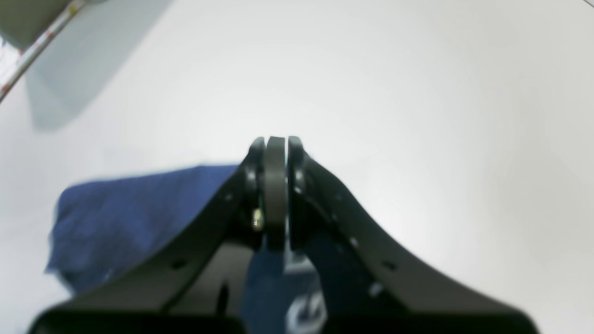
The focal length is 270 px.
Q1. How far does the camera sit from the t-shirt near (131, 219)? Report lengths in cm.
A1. The camera sees the t-shirt near (131, 219) at a depth of 23.1 cm.

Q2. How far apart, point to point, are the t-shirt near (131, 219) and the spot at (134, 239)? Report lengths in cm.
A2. The distance of the t-shirt near (131, 219) from the spot at (134, 239) is about 1.8 cm.

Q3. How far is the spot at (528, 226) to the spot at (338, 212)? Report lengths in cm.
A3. The distance of the spot at (528, 226) from the spot at (338, 212) is about 19.6 cm.

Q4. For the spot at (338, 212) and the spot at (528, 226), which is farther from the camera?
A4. From the camera's viewpoint, the farther of the spot at (338, 212) and the spot at (528, 226) is the spot at (528, 226).

